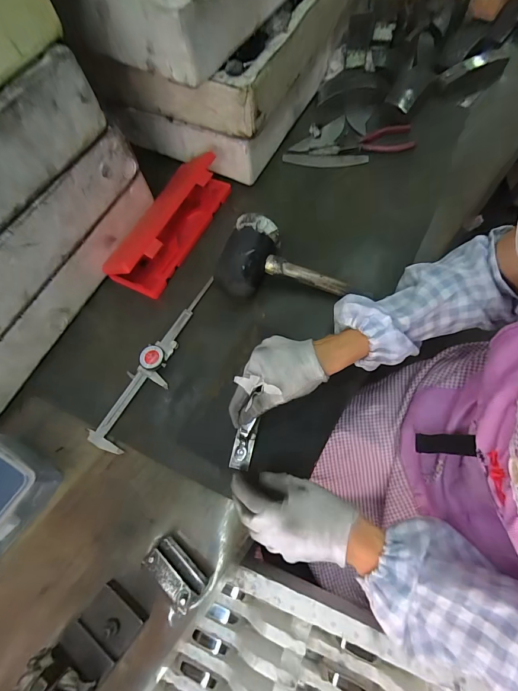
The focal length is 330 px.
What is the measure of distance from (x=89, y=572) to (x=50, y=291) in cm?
37.6

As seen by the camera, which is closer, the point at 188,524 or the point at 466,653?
the point at 466,653

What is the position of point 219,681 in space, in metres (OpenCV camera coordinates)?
(-0.050, 0.430, 0.424)

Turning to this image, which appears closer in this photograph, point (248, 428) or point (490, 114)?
point (248, 428)

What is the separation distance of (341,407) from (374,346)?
0.454 ft

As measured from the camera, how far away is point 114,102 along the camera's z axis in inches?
22.84

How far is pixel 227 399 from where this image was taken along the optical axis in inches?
18.11

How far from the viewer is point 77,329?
53.7cm

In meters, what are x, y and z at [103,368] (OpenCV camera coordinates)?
(-0.237, 0.035, 0.506)

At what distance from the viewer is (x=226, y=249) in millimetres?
489

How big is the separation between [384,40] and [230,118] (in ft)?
1.481

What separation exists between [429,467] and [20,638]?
53.2 centimetres

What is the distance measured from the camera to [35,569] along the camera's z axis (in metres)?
0.421

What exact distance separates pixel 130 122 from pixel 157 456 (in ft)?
1.943

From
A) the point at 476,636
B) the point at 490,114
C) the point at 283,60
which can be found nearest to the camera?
the point at 476,636

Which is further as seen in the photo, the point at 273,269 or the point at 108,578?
the point at 273,269

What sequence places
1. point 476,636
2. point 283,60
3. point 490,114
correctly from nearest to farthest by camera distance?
point 476,636
point 283,60
point 490,114

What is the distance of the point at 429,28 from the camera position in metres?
0.717

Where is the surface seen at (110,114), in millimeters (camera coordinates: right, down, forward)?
(-275, -428, 614)

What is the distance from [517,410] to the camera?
261 millimetres

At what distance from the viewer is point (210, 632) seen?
0.445 metres

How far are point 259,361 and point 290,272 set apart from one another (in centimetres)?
21.0

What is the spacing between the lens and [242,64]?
490 mm
